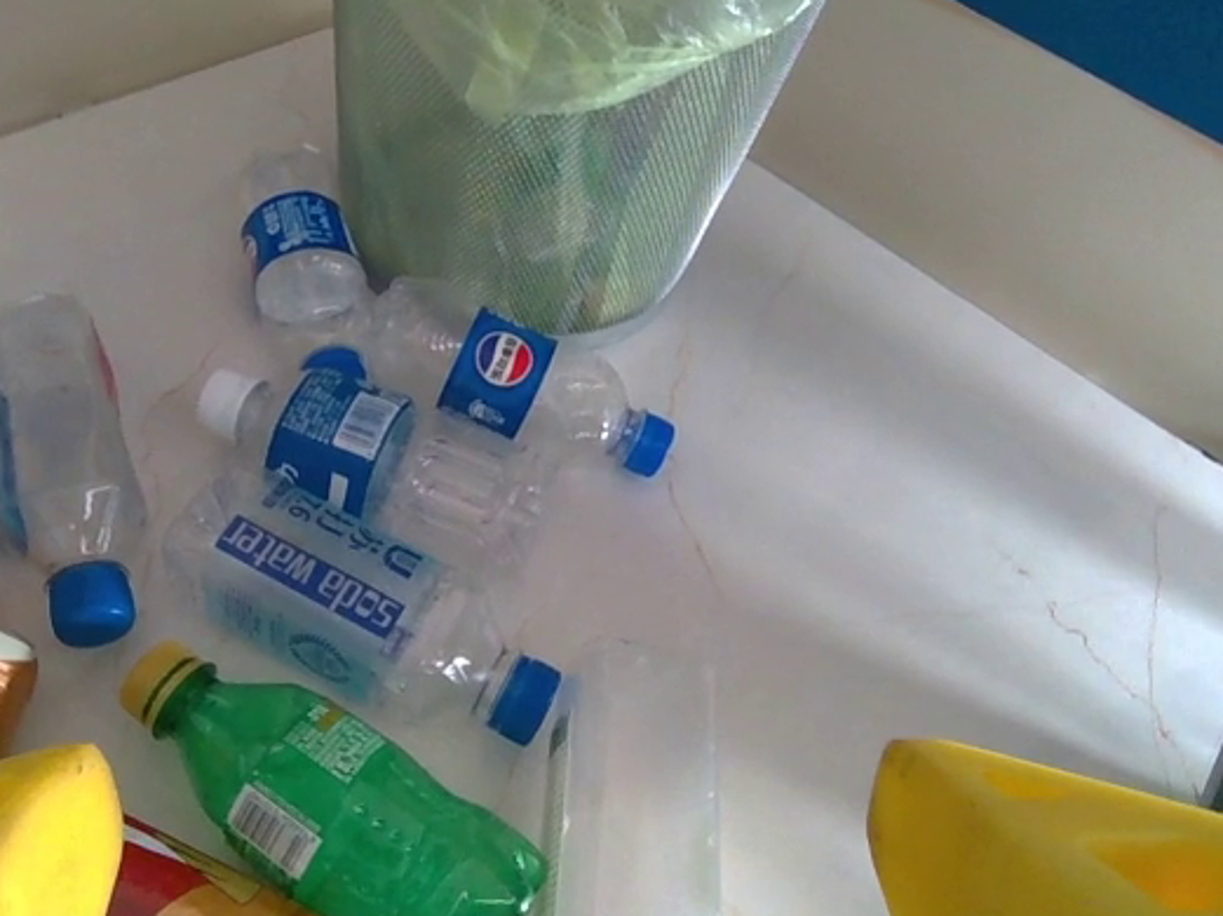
(1) Horizontally speaking, is the cap at (92, 611) between the green bottle at (339, 818) and the right edge of the image?
Solution: No.
(2) Suppose the image is a map with north at the bottom. Is the cap at (92, 611) north of the green bottle at (339, 818)?
Solution: No.
(3) If you packed items into a bag while scanning the picture left to right, would the green bottle at (339, 818) go in after the cap at (92, 611)?
Solution: Yes.
(4) If someone viewed this photo upside down, would the cap at (92, 611) look higher than the green bottle at (339, 818) to them?
Solution: No.
(5) Would recording the width of the green bottle at (339, 818) in place of the width of the cap at (92, 611) underestimate or overestimate the true width of the cap at (92, 611)?
Solution: Overestimate.
